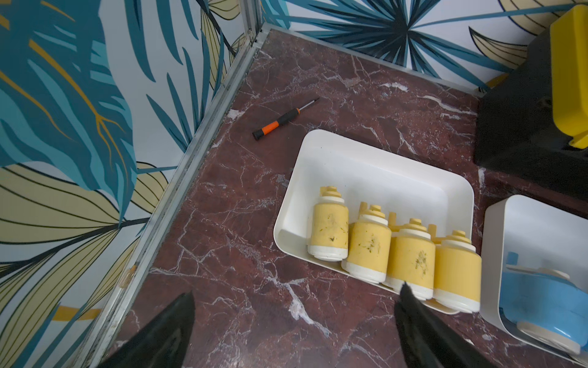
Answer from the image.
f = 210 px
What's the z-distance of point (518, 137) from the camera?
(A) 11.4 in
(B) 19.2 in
(A) 11.4 in
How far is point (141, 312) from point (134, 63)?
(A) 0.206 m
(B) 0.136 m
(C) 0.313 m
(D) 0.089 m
(C) 0.313 m
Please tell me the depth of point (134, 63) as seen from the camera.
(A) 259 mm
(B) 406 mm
(A) 259 mm
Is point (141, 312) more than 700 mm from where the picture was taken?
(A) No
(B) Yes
(A) No
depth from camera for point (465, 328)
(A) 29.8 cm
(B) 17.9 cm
(A) 29.8 cm
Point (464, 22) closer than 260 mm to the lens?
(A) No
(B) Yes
(A) No
